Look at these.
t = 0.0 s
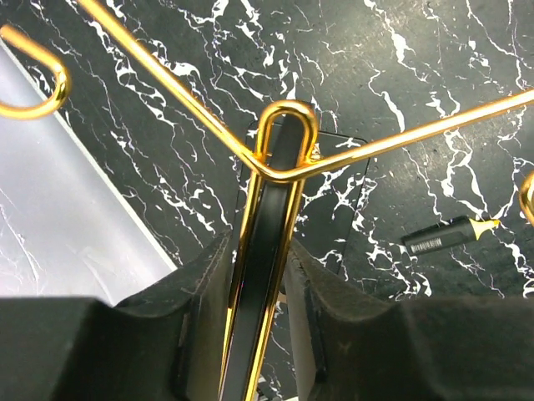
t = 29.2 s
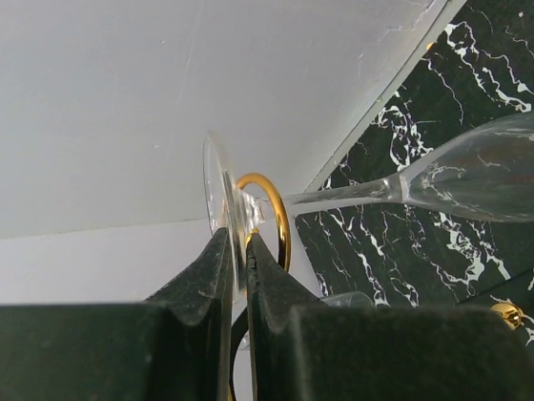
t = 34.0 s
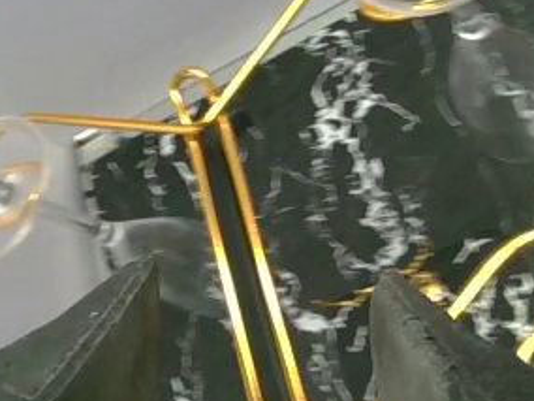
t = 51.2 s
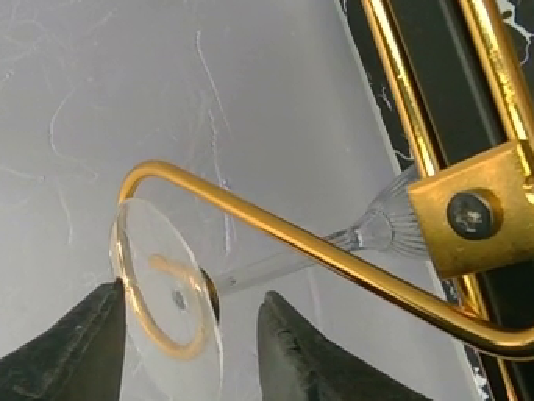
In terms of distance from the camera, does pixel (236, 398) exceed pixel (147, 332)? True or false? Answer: true
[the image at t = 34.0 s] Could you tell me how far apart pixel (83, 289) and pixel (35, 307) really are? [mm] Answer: 62 mm
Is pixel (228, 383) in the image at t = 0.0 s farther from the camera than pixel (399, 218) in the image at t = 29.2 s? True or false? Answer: false
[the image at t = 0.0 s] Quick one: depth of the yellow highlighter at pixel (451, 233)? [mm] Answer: 367 mm
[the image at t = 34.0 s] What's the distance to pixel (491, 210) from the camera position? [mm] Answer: 514 mm
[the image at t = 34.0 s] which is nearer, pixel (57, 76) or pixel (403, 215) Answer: pixel (403, 215)
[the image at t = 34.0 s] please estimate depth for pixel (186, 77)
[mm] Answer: 311 mm
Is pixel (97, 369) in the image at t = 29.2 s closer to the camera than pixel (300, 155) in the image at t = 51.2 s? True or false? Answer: true
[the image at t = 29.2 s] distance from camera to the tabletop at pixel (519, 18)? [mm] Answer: 315 mm
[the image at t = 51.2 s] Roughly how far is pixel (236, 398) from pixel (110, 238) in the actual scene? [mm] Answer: 135 mm
